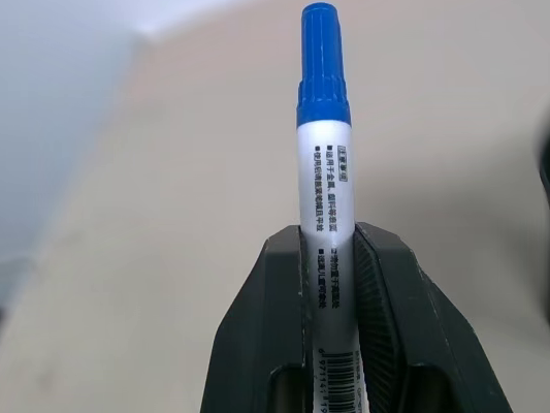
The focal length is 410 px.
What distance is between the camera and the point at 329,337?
0.09 metres

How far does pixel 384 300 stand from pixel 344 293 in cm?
2.2

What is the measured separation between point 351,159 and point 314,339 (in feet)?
0.14

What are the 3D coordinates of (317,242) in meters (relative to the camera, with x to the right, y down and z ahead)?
(0.009, 0.008, 0.087)

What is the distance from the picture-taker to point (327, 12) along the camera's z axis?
3.94 inches

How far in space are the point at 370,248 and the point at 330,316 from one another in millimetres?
18

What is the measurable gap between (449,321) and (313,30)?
7.4cm

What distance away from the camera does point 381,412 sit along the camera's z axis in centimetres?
6.6

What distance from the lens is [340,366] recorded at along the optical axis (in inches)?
3.48

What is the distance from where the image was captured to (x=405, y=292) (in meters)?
0.07

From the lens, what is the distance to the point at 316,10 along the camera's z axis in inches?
3.94

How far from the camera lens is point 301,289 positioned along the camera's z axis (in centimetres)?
6.8

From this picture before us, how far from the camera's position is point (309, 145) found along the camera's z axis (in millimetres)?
91

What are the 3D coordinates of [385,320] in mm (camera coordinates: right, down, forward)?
(18, 18, 64)

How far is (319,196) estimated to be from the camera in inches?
3.48

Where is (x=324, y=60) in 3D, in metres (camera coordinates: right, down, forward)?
(0.012, -0.035, 0.095)

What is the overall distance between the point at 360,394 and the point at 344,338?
1.6cm
